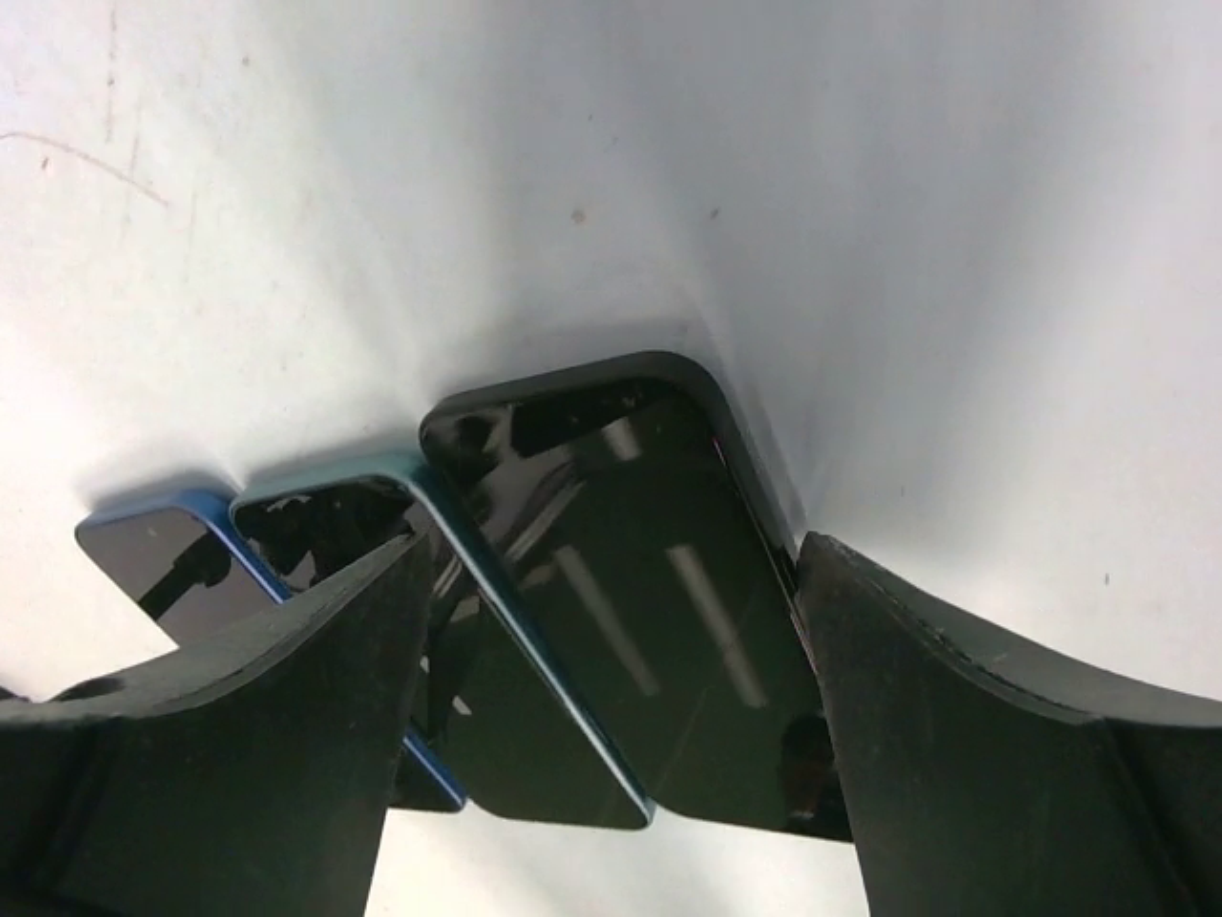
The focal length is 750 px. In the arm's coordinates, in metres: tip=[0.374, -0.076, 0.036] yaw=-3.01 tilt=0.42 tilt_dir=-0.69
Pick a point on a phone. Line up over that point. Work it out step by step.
Phone: at (617, 495)
Going straight down, the gripper lands at: (628, 519)
Offset right in the picture ~ -0.002 m
Offset up in the picture ~ 0.006 m
Picture right, in the arm's axes = (cos(yaw), sin(yaw)) = (cos(-3.01), sin(-3.01)) = (-0.991, -0.131)
Picture up, in the arm's axes = (-sin(yaw), cos(yaw)) = (0.131, -0.991)
Move = offset right * picture right + offset up * picture up = -0.002 * (-0.991, -0.131) + 0.006 * (0.131, -0.991) = (0.003, -0.006) m
Goal = tip + move = (0.374, -0.076) + (0.003, -0.006) = (0.377, -0.082) m
Distance to move = sqrt(0.003**2 + (-0.006)**2) = 0.007 m
Lined up before moving (within 0.02 m)? 0.007 < 0.02, so yes
